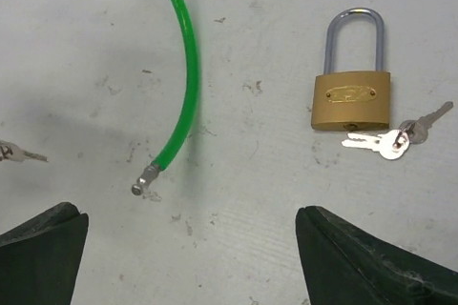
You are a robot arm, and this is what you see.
TCP approach offset of the brass padlock: 0.16 m
required lateral move for the key at pixel column 415, row 128: right
side shift to align with the brass padlock: right 0.12 m
remaining stroke from fingertips to the key at pixel column 415, row 128: 0.13 m
